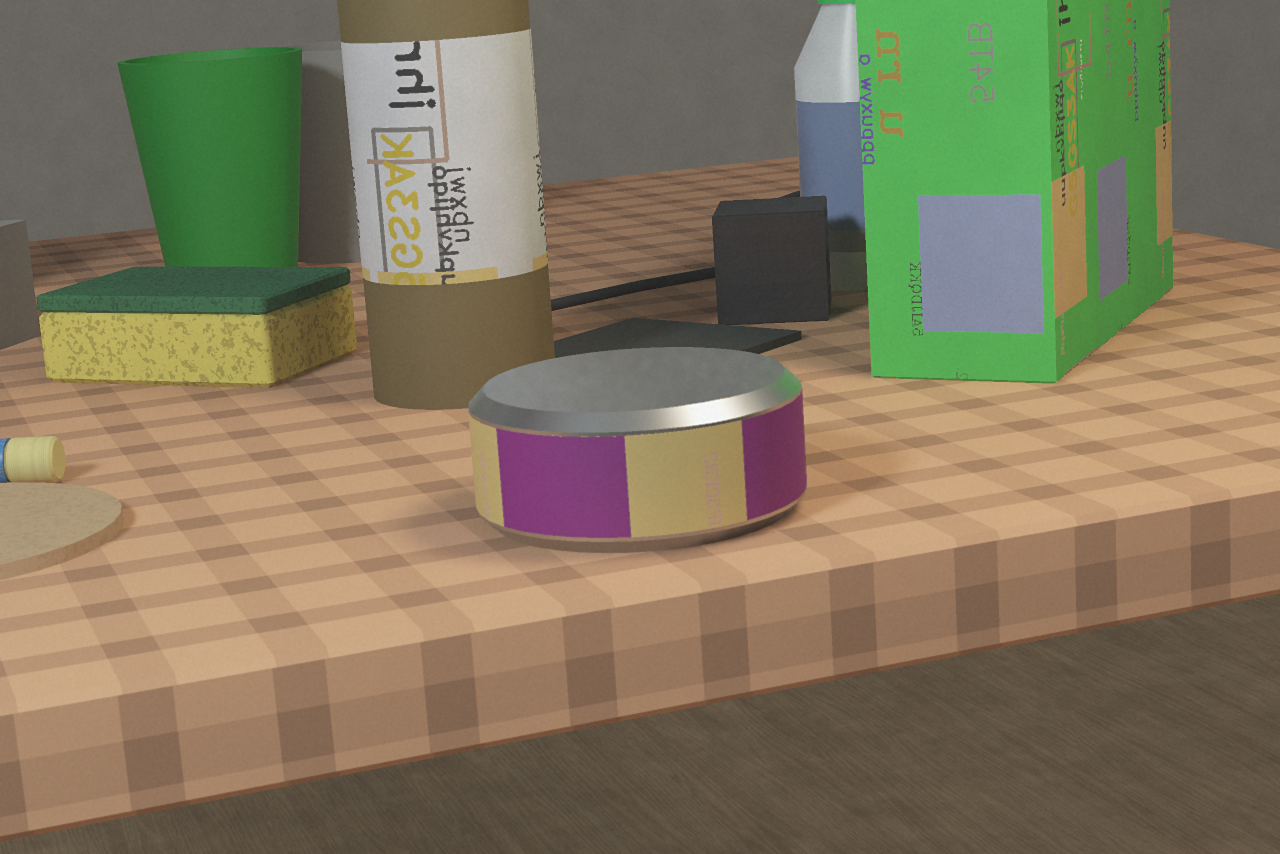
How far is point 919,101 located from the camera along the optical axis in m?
0.707

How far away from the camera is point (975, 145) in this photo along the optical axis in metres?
0.702

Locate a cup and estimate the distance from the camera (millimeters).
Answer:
(220, 153), 954 millimeters

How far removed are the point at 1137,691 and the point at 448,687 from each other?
2126mm

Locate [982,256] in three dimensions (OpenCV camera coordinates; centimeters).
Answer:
(10.5, -5.2, 70.9)

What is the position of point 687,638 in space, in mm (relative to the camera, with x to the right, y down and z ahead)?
(11, 49, 532)

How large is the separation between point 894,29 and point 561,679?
0.272m

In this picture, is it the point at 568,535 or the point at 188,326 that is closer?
the point at 568,535

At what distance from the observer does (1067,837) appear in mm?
2175

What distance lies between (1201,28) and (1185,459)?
4.027 m

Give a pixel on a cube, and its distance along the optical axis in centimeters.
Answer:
(772, 260), 83.1 centimeters

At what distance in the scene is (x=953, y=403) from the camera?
2.273ft

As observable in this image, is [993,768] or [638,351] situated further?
[993,768]

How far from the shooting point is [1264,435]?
631mm

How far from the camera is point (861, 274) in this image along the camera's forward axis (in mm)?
889

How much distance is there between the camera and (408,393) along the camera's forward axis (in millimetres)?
734

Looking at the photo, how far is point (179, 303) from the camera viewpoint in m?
0.785

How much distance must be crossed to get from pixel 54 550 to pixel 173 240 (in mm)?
409

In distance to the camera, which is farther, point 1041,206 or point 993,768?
point 993,768
